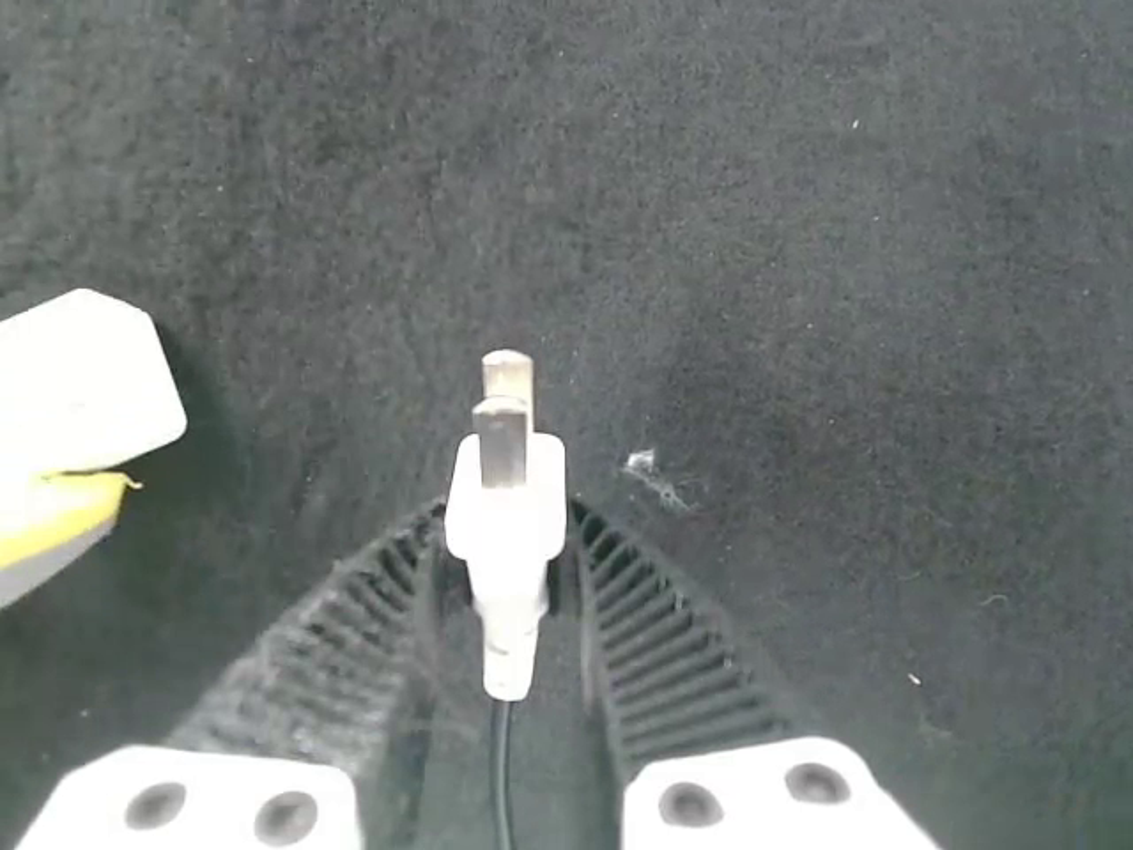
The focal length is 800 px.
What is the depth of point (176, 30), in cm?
17.7
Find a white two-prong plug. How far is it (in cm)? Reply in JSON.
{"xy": [505, 517], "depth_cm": 11.3}
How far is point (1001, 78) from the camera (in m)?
0.181
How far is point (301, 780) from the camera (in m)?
0.075
